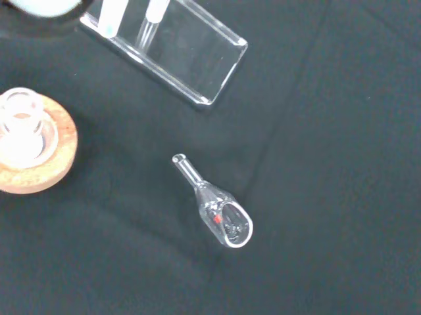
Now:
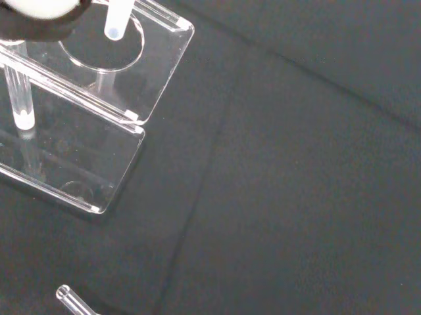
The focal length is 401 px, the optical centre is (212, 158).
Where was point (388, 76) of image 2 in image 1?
out of view
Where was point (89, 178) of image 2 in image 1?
[200, 75]
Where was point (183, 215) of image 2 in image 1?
[272, 121]
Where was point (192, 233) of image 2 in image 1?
[279, 138]
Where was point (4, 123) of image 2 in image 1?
[136, 14]
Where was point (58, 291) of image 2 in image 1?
[175, 157]
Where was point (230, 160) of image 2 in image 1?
[315, 84]
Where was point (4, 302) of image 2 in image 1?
[130, 158]
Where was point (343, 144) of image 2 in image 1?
[412, 90]
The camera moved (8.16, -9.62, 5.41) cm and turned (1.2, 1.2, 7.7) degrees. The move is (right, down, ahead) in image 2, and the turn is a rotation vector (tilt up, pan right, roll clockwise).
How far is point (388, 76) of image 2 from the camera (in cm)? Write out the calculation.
Match in image 1: out of view, so can't triangulate
Estimated depth ≈ 57.2 cm
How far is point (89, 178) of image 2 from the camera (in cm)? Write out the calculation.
Match in image 1: (200, 75)
Lens distortion: small
With the camera's turn undone = (200, 75) rotated by (-1.2, -1.2, -7.7) degrees = (181, 87)
Parallax in x = 181 - 89 = 92 px
Pixels from centre = 181 - 212 = -31 px
Depth = (focal length * move right - pixels from centre * move ahead) / parallax = (401 * 8.16 - (-31) * 5.41) / 92 = (3272.16 - (-167.71)) / 92 = 3439.87 / 92 = 37.4 cm
